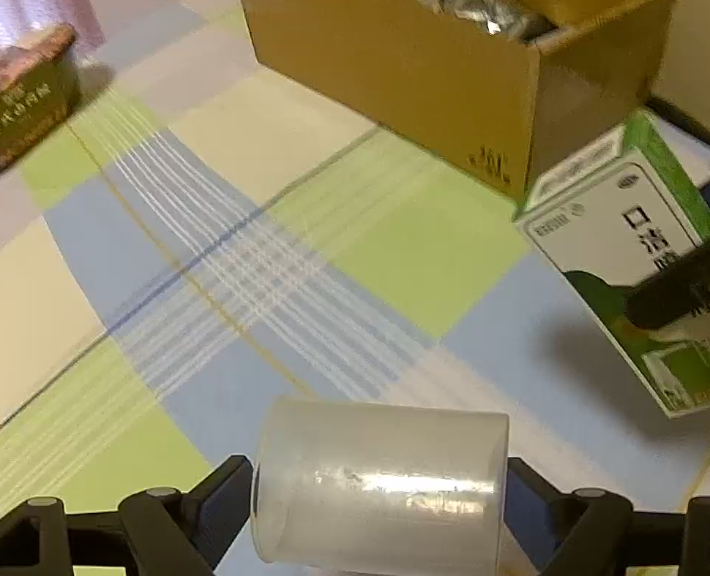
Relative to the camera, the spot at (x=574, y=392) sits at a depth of 0.292 meters.
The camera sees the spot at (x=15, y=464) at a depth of 0.304 meters.
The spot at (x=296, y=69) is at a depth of 0.496 meters.
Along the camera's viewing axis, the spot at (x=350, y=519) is 0.137 meters out.
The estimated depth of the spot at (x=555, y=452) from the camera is 0.273 meters.
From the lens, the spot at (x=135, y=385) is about 0.332 meters away.
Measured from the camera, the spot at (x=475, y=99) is 0.343 meters away.
